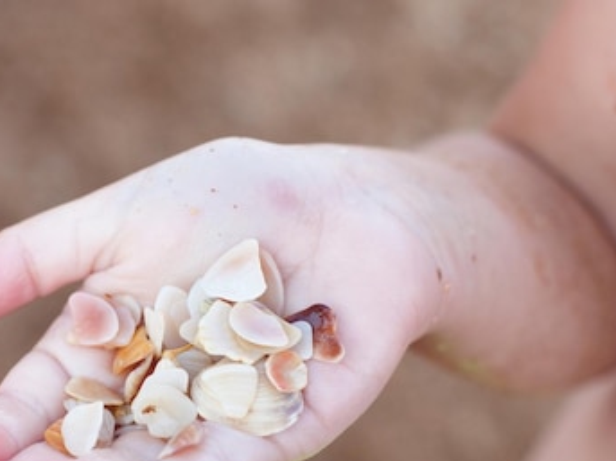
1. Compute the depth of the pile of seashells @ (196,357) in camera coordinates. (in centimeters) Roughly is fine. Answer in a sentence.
I'd say 46 cm.
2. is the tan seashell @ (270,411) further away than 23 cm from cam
Yep
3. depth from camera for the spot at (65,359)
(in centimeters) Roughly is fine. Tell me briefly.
Roughly 45 cm.
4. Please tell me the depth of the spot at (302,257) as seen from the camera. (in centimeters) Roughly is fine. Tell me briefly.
46 cm, roughly.
